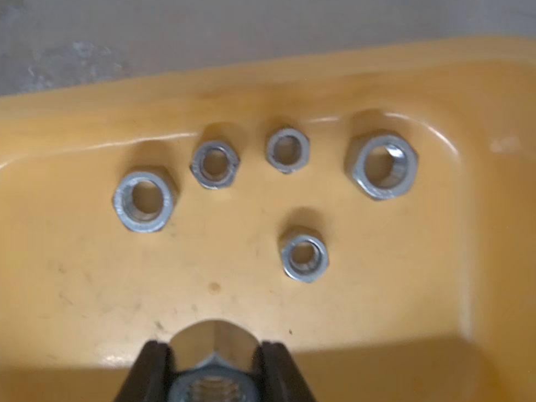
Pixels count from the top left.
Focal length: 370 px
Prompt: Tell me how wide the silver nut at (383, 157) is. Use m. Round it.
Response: about 0.03 m

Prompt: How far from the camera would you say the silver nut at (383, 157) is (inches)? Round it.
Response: about 6 in

